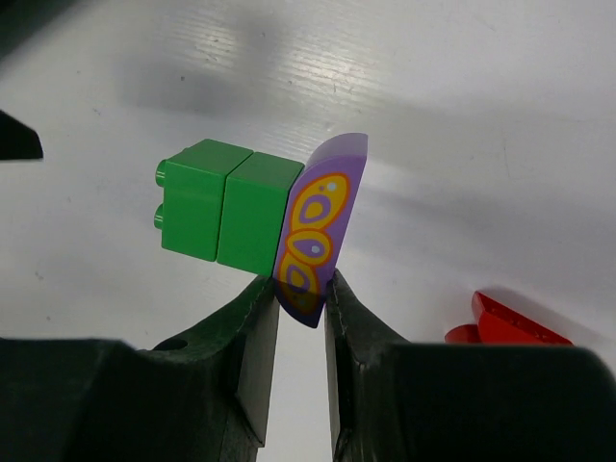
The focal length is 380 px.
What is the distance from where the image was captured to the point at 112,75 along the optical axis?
0.885 ft

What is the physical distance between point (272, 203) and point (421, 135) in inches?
5.66

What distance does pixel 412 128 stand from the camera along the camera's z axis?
0.226 metres

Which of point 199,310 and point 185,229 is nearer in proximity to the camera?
point 185,229

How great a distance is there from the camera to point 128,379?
0.106 feet

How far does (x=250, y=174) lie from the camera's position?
11.6 cm

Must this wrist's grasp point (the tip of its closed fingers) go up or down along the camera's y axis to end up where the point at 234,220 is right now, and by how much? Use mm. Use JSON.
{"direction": "up", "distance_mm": 21}

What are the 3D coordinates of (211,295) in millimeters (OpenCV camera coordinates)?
(-80, 51, 288)

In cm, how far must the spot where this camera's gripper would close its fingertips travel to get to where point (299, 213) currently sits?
4.2

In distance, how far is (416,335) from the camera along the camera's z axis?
0.253 metres

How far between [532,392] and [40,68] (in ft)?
1.201

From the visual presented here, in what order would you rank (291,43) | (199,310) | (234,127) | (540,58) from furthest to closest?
(199,310), (234,127), (291,43), (540,58)

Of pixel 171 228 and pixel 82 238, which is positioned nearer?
pixel 171 228

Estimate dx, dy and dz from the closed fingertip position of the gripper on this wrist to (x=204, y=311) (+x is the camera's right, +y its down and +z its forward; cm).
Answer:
(-8.1, 4.6, 14.4)

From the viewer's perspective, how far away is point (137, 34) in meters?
0.258

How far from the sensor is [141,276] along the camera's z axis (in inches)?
11.89

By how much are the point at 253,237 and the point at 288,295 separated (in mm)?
23

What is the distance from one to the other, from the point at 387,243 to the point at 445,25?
0.431ft

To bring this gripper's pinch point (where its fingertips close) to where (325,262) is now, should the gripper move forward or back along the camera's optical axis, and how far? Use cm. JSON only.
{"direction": "back", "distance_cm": 2.9}

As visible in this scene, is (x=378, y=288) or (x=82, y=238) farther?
(x=82, y=238)

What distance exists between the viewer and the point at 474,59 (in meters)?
0.210

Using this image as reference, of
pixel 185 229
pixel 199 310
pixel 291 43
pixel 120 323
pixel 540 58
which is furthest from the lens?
pixel 120 323

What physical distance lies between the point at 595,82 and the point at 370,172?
0.420 feet

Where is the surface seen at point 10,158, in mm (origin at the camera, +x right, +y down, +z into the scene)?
(-137, -32, 167)

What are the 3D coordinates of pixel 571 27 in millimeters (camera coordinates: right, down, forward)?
(134, -106, 195)

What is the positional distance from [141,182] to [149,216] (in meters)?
0.026

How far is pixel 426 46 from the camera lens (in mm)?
215
